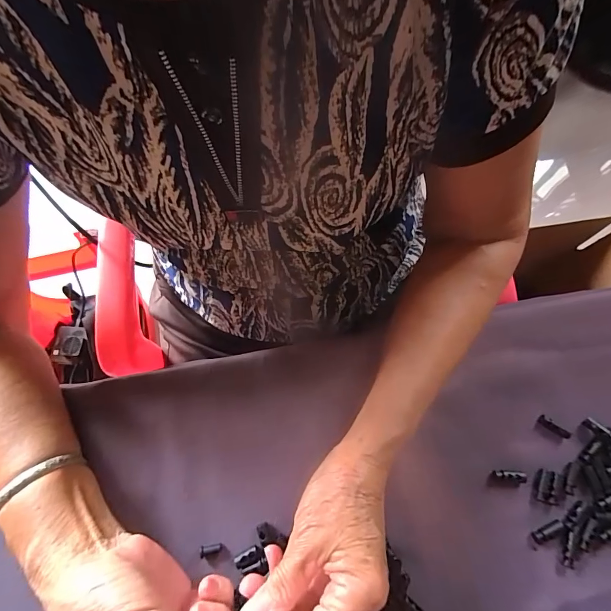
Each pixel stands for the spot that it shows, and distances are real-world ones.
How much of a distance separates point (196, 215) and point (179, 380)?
14.5 centimetres

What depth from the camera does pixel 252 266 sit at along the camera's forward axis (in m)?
0.300

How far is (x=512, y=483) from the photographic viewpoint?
287 mm

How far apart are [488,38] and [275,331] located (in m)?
0.274

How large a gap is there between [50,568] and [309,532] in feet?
0.497

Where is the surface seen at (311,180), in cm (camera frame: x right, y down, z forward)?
(0.4, -7.9, 22.4)

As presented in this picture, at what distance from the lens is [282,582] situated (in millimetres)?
209

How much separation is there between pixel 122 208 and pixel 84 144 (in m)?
0.050

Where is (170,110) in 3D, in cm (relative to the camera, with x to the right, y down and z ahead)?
(-7.4, -10.7, 19.4)

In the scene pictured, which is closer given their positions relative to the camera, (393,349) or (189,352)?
(393,349)

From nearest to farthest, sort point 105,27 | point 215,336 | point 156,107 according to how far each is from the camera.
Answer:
point 105,27
point 156,107
point 215,336

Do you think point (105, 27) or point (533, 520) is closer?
point (105, 27)

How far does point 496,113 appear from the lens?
0.678 ft

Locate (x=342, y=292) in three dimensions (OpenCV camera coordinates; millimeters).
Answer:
(36, -12, 344)

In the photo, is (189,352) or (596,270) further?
(596,270)

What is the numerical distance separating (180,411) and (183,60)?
248 mm

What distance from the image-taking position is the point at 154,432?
0.291 meters

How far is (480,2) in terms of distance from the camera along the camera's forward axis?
165 mm

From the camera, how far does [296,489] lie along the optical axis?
0.282 m

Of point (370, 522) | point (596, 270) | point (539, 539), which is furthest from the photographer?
point (596, 270)

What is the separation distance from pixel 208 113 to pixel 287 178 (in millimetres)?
58

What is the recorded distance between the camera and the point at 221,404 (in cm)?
30.2

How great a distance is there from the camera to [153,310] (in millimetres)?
443
